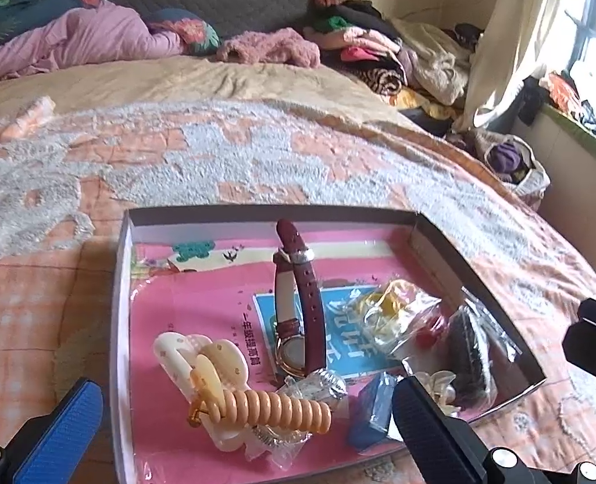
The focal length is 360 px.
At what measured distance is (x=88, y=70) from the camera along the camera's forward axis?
3.154 ft

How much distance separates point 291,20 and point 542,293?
1.89 metres

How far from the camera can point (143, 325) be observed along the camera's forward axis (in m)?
0.23

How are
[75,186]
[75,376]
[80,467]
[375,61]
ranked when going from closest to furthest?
[80,467] → [75,376] → [75,186] → [375,61]

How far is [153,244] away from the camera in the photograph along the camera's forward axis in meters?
0.29

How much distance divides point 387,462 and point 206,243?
22.9 centimetres

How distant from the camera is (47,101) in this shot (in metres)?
0.52

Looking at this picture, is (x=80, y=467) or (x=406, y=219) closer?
(x=80, y=467)

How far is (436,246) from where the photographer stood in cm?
35.8

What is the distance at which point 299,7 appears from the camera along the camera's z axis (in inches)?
67.04

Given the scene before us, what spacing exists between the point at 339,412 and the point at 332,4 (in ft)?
6.19

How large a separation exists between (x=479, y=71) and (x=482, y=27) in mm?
482

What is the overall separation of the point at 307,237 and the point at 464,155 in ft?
1.76

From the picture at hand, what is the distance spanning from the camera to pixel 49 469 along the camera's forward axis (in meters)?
0.06

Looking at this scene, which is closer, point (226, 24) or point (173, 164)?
point (173, 164)

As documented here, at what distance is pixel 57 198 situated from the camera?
1.062 ft

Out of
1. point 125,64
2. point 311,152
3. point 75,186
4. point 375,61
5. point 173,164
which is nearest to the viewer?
point 75,186

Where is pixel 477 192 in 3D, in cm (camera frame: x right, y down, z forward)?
(32.6, -9.6, 58.8)

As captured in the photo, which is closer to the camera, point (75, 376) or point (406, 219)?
point (75, 376)

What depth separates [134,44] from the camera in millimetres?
1100

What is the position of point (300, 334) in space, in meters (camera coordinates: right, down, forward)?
(0.002, 0.063, 0.240)

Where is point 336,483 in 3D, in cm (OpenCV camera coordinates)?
(2.7, 13.5, 17.0)
